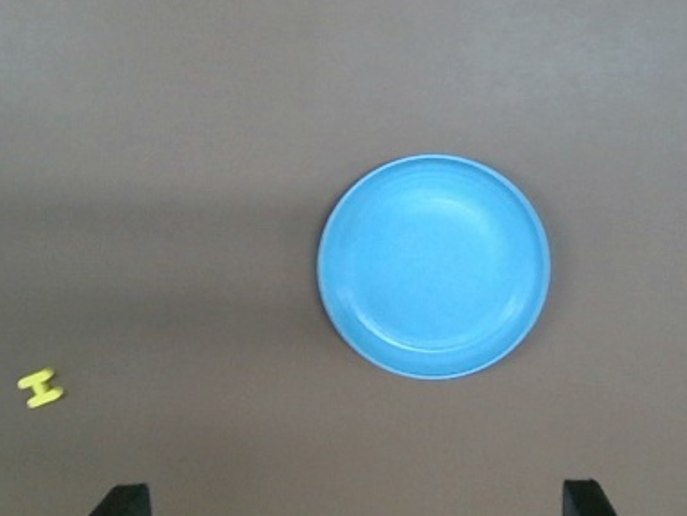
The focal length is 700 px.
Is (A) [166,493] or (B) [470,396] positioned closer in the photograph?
(B) [470,396]

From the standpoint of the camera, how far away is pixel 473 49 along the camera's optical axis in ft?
1.892

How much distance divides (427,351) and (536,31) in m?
0.294

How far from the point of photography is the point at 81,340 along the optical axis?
0.674m

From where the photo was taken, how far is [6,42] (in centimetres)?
62.5

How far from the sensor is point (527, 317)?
600 millimetres

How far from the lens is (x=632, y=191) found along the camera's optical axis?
1.915 ft

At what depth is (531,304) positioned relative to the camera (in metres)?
0.598

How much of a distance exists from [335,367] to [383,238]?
131 millimetres

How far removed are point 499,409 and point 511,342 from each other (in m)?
0.074

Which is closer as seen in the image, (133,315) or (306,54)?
(306,54)

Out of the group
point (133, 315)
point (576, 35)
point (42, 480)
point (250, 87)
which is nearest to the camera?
point (576, 35)

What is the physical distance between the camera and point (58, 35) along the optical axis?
0.618 metres

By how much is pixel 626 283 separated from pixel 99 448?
51.9 centimetres

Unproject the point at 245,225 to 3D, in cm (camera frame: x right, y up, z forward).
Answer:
(-8.6, 2.9, 63.2)

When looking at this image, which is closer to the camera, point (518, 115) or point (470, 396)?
point (518, 115)

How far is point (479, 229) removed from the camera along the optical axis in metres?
0.602

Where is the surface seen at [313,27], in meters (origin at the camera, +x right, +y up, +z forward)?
(-0.024, 0.196, 0.590)

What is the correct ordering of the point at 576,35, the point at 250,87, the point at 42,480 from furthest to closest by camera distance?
the point at 42,480
the point at 250,87
the point at 576,35

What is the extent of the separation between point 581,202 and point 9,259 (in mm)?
521

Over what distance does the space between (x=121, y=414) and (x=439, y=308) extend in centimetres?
32.0

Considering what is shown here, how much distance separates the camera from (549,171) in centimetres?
58.9

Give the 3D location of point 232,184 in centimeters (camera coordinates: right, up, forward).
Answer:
(-9.6, 6.6, 62.6)
